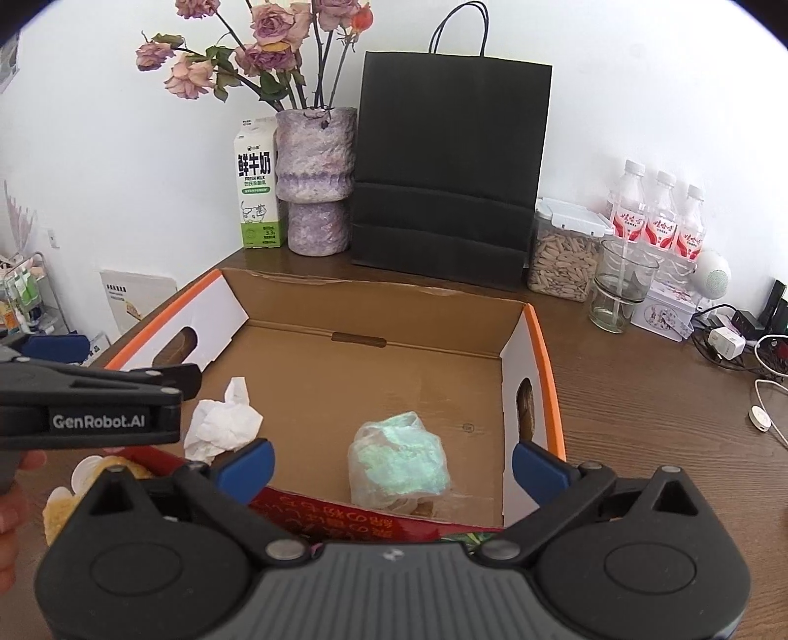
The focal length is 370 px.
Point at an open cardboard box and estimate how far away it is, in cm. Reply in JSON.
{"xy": [375, 296], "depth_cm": 36.4}
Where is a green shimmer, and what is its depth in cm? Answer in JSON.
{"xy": [399, 458], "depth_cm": 20.8}
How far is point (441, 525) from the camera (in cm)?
15.9
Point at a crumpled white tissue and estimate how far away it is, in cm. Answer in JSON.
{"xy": [222, 424], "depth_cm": 25.2}
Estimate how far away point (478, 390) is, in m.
0.339
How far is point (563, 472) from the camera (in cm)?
9.3
